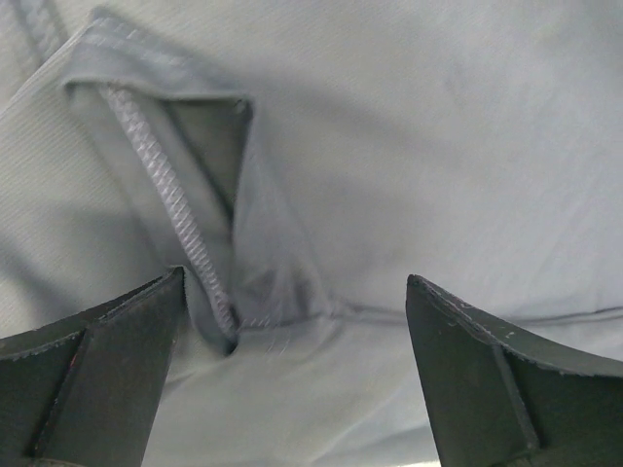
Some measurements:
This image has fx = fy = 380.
(1) what's the real distance the point at (88,36) to the point at (563,272)
I need it in inches. Reply in plain English.
Solution: The direct distance between the point at (88,36) and the point at (563,272) works out to 11.5 inches.
(2) In terms of depth, which comes first from the camera: the point at (88,36) or the point at (617,196)? Reply in plain English.
Solution: Of the point at (88,36) and the point at (617,196), the camera is closer to the point at (88,36).
(3) Need depth of the point at (390,275) from the camera. I need it in inches. Reply in plain English.
Solution: From the lens, the point at (390,275) is about 7.8 inches away.
(4) Can you estimate how far the point at (617,196) is from the point at (531,157), in inches? Reply in plain English.
Solution: As the crow flies, the point at (531,157) to the point at (617,196) is 3.7 inches.
(5) Roughly how far is the point at (298,255) from the point at (67,63) in the actual scene, in inches? Reply in plain English.
Solution: The point at (298,255) and the point at (67,63) are 4.2 inches apart.
(6) Give me the difference in range between the point at (563,272) and the point at (67,63), the first being farther. I need it in inches. Reply in plain English.
Solution: The depth of the point at (563,272) exceeds that of the point at (67,63) by 5.6 inches.
